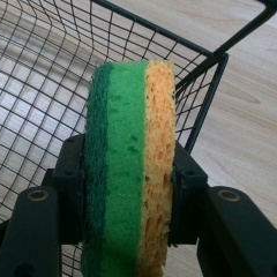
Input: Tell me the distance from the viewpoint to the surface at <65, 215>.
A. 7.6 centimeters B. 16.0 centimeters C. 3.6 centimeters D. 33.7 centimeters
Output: A. 7.6 centimeters
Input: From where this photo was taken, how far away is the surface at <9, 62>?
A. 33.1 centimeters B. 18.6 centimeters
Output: B. 18.6 centimeters
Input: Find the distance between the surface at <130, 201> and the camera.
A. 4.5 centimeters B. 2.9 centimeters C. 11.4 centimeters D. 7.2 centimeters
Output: D. 7.2 centimeters
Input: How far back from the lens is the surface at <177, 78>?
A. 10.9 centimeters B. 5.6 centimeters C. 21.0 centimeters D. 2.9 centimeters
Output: C. 21.0 centimeters
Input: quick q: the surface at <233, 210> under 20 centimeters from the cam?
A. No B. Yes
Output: B. Yes
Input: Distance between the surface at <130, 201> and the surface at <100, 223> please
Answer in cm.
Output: 1.1 centimeters
